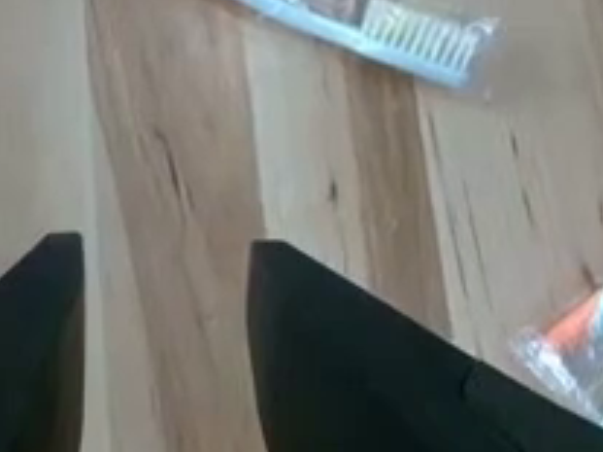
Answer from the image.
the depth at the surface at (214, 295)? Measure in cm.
It's about 25.0 centimetres away.
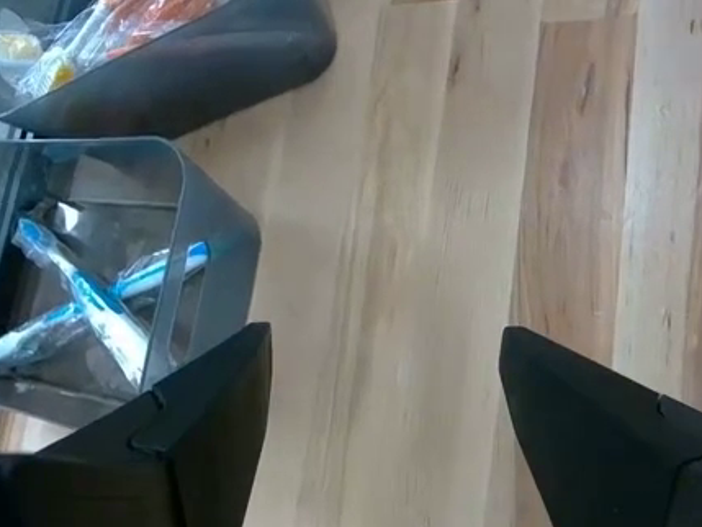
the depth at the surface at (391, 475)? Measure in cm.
It's about 24.7 centimetres away.
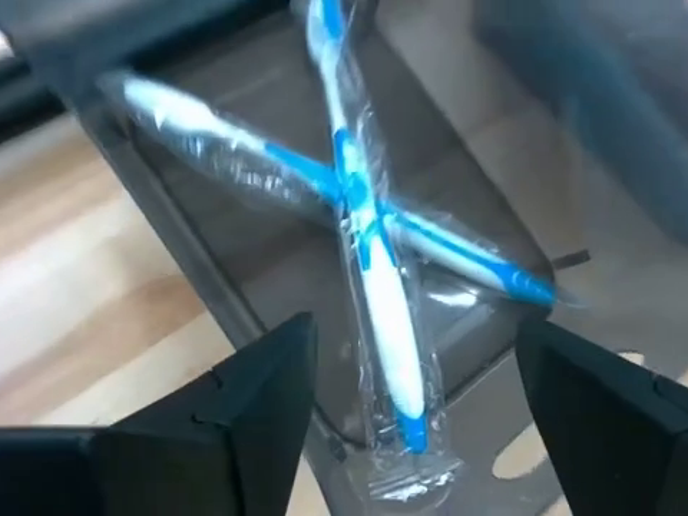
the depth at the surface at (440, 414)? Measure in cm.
It's about 18.6 centimetres away.
